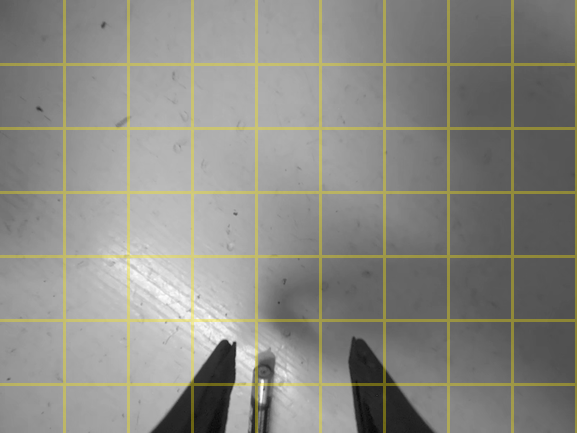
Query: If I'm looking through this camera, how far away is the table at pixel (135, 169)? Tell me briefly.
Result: Roughly 11.7 cm.
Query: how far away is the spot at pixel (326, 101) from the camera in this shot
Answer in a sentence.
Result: The depth is 11.6 cm.
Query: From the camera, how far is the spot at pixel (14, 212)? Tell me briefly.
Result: 11.8 cm.
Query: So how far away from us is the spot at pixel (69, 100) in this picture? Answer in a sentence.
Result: That's 11.5 cm.
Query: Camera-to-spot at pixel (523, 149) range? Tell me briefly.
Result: 11.8 cm, roughly.
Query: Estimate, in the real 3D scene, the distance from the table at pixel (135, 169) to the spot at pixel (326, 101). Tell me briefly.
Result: About 9.6 cm, straight-line.
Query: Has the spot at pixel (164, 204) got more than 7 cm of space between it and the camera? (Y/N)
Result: Y
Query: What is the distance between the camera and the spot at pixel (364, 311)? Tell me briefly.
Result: Somewhere near 12.3 cm.
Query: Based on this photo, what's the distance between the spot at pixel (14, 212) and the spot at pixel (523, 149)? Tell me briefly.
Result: Straight line: 25.0 cm.
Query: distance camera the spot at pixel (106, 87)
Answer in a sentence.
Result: It's 11.5 cm away.
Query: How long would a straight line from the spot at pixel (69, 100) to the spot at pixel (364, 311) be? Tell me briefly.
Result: Roughly 17.1 cm.
